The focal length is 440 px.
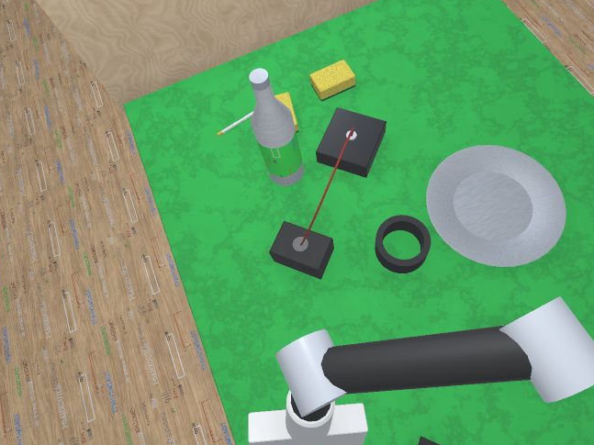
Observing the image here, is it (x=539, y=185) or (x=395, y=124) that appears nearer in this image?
(x=539, y=185)

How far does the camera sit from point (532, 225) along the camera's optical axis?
84.0 cm

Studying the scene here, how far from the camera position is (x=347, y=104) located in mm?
1007

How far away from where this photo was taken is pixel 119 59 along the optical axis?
0.97 meters

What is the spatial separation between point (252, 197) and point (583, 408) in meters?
0.70

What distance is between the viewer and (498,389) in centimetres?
74.7

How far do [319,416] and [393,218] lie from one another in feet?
1.45

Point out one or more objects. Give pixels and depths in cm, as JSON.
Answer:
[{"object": "sponge", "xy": [332, 80], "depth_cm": 99.2}, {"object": "bottle", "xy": [275, 132], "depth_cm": 76.9}, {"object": "plate", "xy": [496, 205], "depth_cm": 86.6}]

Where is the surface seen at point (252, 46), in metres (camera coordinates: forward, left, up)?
(1.089, 0.109, 0.438)

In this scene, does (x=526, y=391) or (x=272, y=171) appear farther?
(x=272, y=171)

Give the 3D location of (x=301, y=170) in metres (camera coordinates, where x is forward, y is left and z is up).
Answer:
(0.931, -0.010, 0.111)

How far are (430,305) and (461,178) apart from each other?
0.27m

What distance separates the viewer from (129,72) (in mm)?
1013

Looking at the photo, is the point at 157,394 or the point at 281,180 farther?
the point at 157,394

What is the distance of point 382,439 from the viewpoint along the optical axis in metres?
0.74

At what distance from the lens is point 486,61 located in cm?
100.7

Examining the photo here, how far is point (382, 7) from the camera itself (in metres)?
1.11

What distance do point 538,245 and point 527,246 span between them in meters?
0.02
